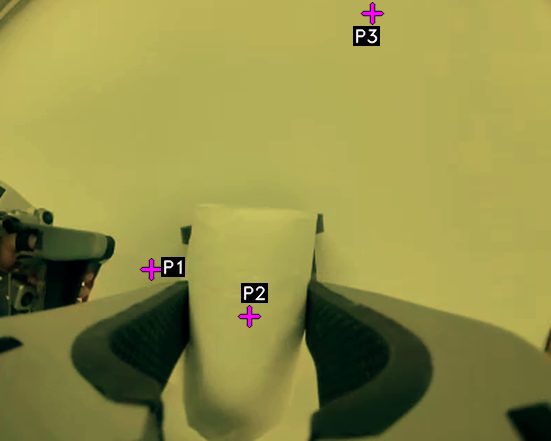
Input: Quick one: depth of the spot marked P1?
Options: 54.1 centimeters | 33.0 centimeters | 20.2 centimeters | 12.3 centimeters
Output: 33.0 centimeters
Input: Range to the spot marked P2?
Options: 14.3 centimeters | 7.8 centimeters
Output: 7.8 centimeters
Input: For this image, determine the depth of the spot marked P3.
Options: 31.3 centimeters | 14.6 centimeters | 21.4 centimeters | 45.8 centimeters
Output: 31.3 centimeters
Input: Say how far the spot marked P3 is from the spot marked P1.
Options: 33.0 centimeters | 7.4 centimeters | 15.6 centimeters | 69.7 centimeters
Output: 69.7 centimeters
